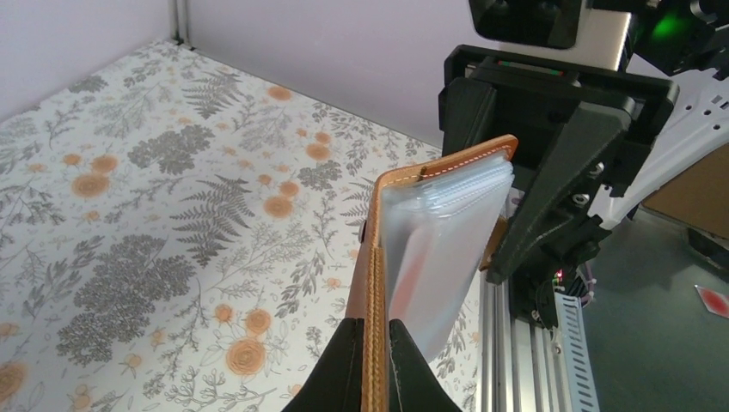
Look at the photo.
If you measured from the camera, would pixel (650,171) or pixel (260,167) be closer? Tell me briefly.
Pixel (650,171), it seems.

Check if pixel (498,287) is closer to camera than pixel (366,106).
Yes.

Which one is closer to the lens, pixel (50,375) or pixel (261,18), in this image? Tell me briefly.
It's pixel (50,375).

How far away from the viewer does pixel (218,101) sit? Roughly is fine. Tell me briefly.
The depth is 0.65 m.

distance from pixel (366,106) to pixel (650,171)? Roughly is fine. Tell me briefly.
Around 0.54 m, point to point.

